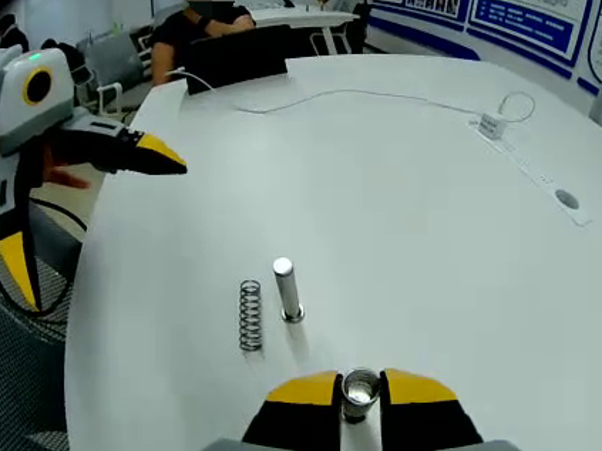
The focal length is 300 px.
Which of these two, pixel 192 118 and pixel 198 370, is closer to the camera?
pixel 198 370

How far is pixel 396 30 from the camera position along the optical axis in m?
3.154

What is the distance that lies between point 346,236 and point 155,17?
443.7 cm

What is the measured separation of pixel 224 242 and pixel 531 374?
0.278 meters

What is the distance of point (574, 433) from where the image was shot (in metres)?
0.105

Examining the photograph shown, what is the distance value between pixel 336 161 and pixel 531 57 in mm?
2349

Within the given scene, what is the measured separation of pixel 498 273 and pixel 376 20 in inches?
178.84

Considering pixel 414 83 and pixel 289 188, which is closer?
pixel 289 188

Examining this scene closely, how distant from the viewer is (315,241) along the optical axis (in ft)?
0.860

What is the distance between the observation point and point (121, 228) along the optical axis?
0.293 m

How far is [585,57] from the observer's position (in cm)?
103.7

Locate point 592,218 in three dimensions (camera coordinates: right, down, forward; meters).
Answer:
(0.379, -0.012, 0.254)

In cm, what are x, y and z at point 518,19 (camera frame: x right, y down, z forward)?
(156.9, -166.9, 144.7)

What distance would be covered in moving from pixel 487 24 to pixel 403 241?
2746 mm

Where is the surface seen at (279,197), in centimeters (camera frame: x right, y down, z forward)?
(-2.2, -2.9, 30.7)

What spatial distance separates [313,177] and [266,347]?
195 mm

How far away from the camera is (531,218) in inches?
10.33

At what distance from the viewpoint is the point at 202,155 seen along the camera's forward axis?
0.380 meters

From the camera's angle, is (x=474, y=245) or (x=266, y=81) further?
(x=266, y=81)

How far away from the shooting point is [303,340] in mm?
197

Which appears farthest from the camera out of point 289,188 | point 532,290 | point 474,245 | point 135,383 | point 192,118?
point 192,118

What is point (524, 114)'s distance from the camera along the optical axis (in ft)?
1.579

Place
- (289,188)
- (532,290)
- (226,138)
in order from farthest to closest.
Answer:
1. (226,138)
2. (289,188)
3. (532,290)
